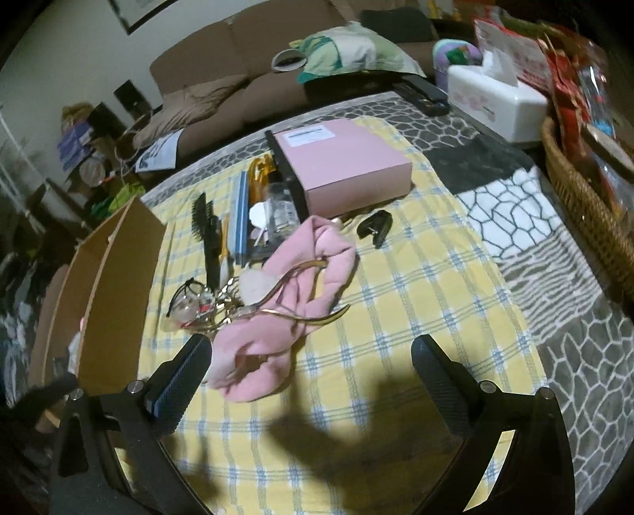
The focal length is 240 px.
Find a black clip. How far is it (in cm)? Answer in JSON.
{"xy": [374, 228], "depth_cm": 22.4}
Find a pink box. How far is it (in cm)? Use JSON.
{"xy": [344, 166], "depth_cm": 22.4}
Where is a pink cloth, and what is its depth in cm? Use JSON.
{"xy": [285, 301], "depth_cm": 20.2}
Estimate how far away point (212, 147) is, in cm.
89.4
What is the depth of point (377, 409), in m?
0.149
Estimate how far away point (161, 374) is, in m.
0.071
